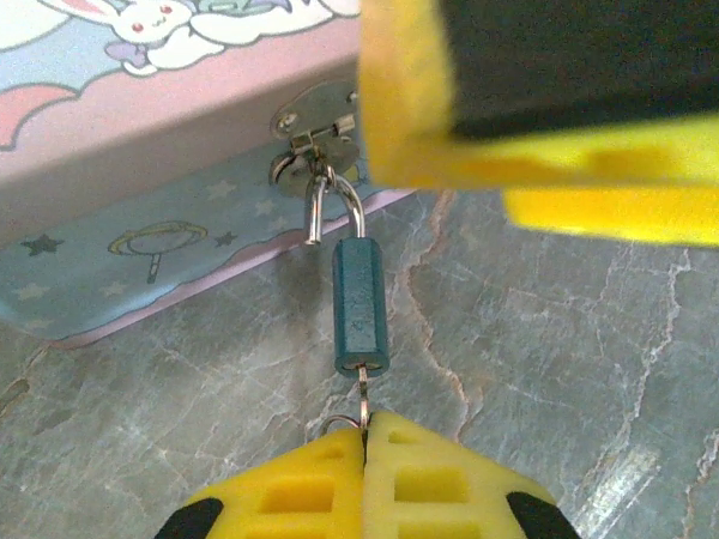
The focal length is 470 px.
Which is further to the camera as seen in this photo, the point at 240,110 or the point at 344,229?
the point at 344,229

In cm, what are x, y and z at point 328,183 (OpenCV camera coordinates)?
(-0.7, -2.0, 10.8)

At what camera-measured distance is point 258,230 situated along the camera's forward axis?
127 mm

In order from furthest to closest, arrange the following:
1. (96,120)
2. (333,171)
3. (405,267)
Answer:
(405,267) → (333,171) → (96,120)

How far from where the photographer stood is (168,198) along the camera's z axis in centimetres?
9.6

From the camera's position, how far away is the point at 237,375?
0.441 feet

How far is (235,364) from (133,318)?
0.032 meters

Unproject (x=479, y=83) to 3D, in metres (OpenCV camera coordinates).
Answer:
(0.009, -0.014, 0.035)

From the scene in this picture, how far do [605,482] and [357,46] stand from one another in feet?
0.430

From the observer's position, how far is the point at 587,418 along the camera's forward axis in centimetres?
13.8

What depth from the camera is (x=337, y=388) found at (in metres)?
0.135

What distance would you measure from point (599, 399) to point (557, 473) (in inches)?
1.04

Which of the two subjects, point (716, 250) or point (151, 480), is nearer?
point (151, 480)

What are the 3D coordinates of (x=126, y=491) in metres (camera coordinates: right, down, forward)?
(-0.060, 0.057, 0.120)

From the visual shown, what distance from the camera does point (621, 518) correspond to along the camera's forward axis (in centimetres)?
12.8

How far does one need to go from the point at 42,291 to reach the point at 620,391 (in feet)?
0.514

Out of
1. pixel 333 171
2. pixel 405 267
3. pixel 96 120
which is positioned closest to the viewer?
pixel 96 120

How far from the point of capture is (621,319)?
15.2 centimetres

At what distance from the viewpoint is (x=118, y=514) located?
0.118 metres

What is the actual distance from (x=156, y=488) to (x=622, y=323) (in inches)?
5.76

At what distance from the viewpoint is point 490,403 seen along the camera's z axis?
0.138 metres
